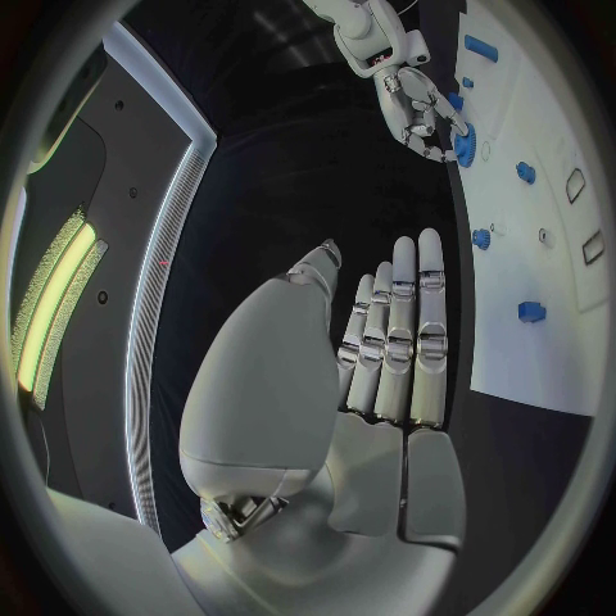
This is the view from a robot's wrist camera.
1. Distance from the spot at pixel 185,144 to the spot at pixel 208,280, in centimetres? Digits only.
104.3
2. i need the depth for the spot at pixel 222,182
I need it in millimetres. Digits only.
948
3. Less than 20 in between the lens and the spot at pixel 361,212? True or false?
false
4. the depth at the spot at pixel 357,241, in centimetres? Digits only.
61.9
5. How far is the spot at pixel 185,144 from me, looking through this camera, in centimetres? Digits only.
93.0
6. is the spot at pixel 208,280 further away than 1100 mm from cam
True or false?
false
